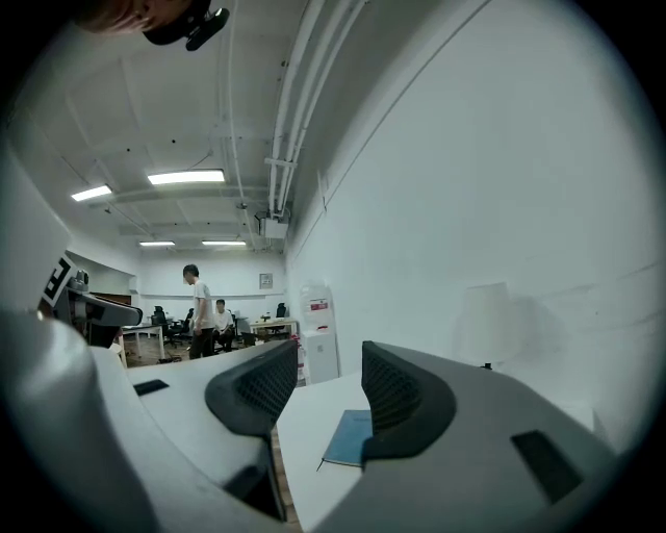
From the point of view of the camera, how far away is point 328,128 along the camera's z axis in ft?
5.438

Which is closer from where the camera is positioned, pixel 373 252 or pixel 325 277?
pixel 373 252

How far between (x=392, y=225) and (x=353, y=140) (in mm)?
978

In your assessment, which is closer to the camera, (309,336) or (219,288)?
(309,336)

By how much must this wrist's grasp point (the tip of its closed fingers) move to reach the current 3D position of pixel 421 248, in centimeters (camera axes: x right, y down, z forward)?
(38.9, -11.5, 49.9)

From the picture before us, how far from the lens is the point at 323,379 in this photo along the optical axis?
1.286 metres

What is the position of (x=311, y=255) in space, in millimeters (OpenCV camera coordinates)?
(-289, -110, 2280)

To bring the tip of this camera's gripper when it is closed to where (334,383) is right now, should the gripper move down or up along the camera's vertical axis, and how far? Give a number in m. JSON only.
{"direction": "down", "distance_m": 0.512}

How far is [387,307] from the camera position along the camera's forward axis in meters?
0.803

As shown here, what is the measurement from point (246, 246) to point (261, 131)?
165.32 inches

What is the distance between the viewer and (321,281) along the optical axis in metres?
1.638

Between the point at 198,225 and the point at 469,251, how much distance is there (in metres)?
5.840

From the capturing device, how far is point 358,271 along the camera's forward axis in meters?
1.085

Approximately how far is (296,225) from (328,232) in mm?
2099

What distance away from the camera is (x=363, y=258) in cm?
102.3

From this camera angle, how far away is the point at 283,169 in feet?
5.890

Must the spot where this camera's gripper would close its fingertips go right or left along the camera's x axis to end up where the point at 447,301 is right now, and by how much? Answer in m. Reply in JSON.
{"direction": "right", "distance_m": 0.437}

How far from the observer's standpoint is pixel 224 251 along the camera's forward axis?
5196 millimetres

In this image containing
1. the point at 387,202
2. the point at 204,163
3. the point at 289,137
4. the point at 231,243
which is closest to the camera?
the point at 387,202

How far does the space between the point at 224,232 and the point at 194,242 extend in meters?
1.618

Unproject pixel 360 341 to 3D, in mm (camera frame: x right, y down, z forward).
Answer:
(209, 565, 1042)

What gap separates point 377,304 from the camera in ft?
2.921

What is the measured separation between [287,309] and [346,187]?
196.69 inches

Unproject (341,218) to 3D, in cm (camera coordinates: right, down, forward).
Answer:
(9.0, -38.8, 132.0)

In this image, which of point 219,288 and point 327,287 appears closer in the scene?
point 327,287

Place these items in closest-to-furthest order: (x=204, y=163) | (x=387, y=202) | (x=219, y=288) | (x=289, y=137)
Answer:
1. (x=387, y=202)
2. (x=289, y=137)
3. (x=204, y=163)
4. (x=219, y=288)

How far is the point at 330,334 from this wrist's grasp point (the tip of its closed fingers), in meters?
1.464
